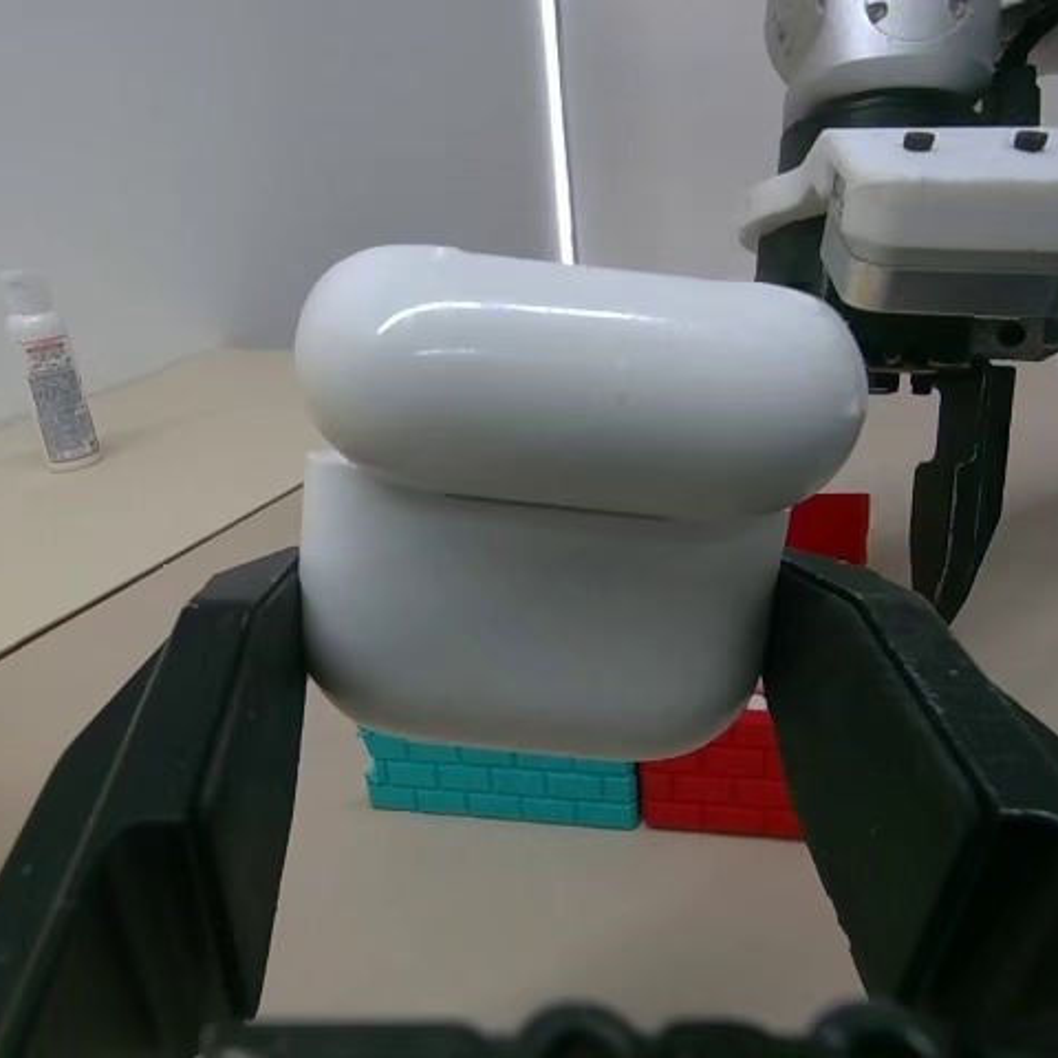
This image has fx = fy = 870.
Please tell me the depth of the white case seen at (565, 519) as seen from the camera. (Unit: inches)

3.3 inches

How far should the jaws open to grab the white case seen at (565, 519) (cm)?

4.8 centimeters

